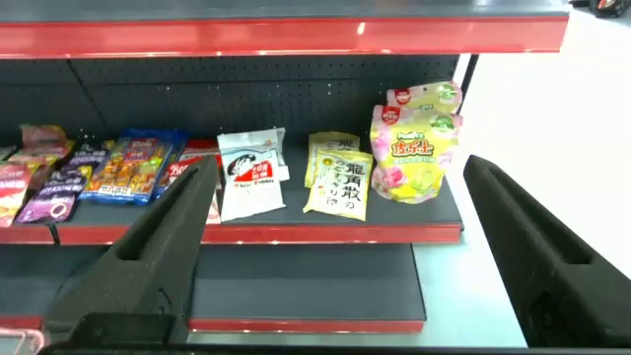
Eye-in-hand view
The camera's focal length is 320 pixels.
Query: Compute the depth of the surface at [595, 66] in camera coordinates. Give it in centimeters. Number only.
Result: 210.0
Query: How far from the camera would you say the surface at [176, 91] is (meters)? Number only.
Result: 0.798
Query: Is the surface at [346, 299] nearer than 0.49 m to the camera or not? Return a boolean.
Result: False
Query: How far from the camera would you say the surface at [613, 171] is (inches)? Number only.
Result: 60.3
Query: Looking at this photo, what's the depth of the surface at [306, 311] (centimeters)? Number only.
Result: 97.9
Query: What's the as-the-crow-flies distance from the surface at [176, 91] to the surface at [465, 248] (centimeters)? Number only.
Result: 113.6
